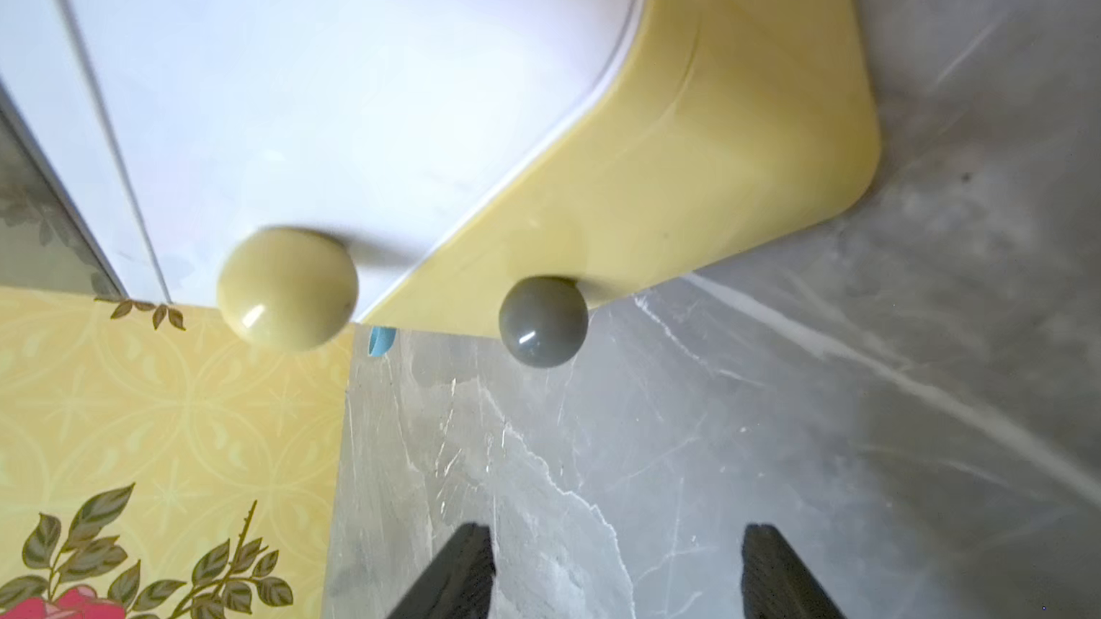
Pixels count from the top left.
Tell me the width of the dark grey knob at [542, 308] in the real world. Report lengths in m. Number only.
0.028

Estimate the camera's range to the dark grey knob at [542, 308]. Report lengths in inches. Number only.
5.8

